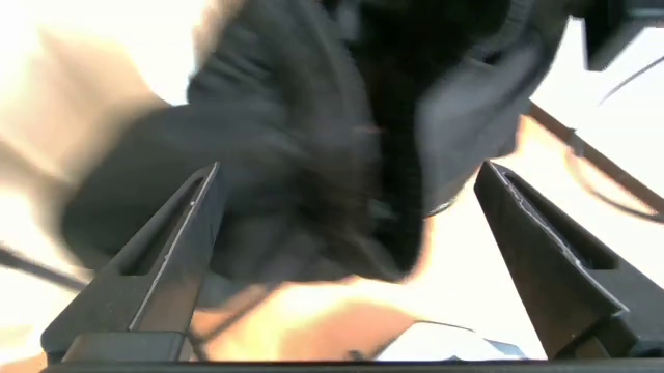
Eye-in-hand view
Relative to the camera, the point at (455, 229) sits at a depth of 1.36 metres.
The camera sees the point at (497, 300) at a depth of 1.22 metres.
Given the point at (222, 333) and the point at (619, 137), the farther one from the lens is the point at (619, 137).
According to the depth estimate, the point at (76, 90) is 0.62 metres from the camera.
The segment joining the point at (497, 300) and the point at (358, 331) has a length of 0.52 metres.
